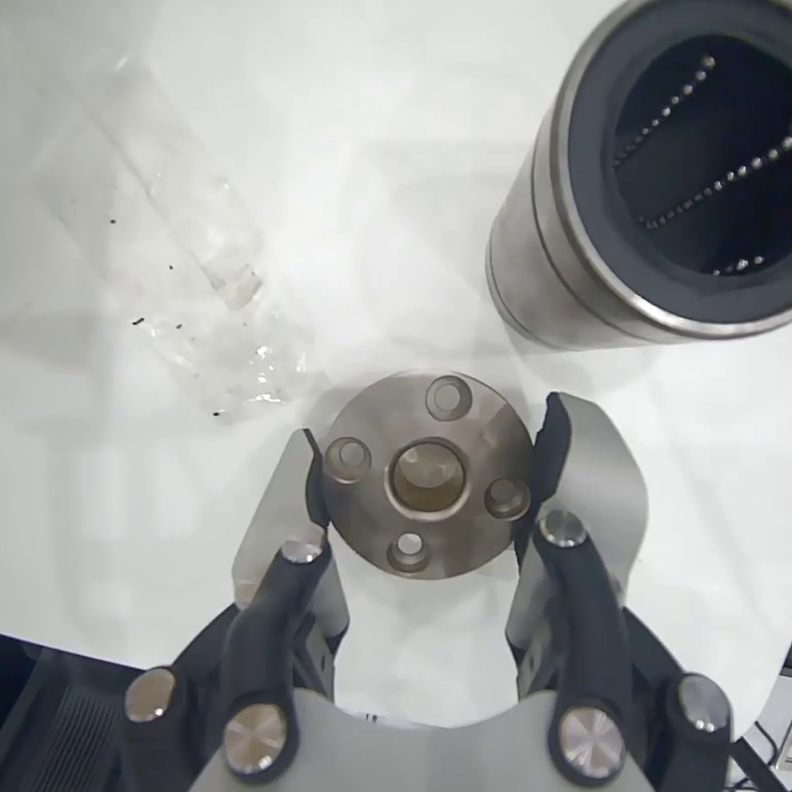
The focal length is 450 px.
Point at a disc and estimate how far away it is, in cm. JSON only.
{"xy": [429, 479], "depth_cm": 11.1}
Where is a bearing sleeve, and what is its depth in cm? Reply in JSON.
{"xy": [690, 174], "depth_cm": 8.7}
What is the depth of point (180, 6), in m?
0.116
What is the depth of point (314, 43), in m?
0.119
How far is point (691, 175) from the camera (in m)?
0.087
